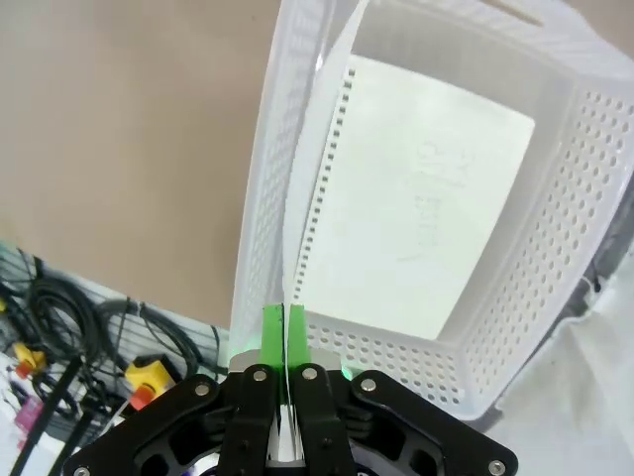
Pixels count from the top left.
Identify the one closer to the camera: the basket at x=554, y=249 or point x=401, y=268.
The basket at x=554, y=249 is nearer.
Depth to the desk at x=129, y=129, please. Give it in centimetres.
Close to 25.5 cm.
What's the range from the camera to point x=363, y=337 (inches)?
Depth: 12.0 in.
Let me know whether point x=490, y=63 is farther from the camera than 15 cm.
yes
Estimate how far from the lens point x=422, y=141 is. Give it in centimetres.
It's 23.5 cm away.
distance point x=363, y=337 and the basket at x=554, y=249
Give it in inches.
Straight line: 6.8 in.
